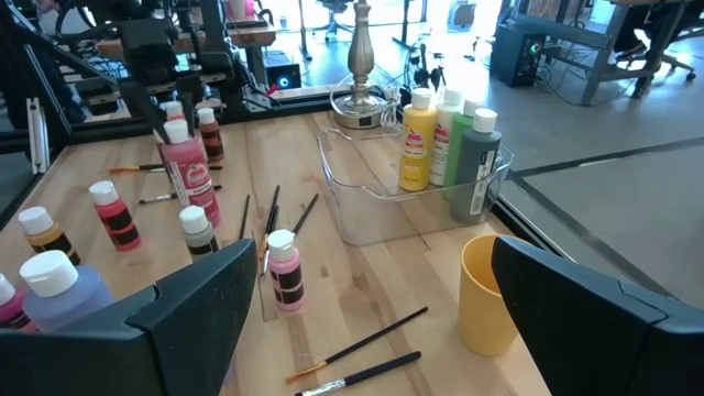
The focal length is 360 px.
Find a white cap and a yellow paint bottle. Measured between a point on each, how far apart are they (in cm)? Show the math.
White cap: pixel (47, 271), depth ≈ 24.7 cm
Yellow paint bottle: pixel (419, 113), depth ≈ 51.9 cm
Difference in the image plane ≈ 35.6 cm
Depth difference = 51.9 − 24.7 = 27.2 cm
Distance = √(difference in the image plane² + depth difference²) = √(35.6² + 27.2²) = 44.8 cm
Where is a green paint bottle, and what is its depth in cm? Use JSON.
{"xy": [463, 121], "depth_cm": 49.4}
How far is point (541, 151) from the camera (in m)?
2.406
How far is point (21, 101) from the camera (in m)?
0.697
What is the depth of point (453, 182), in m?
0.535
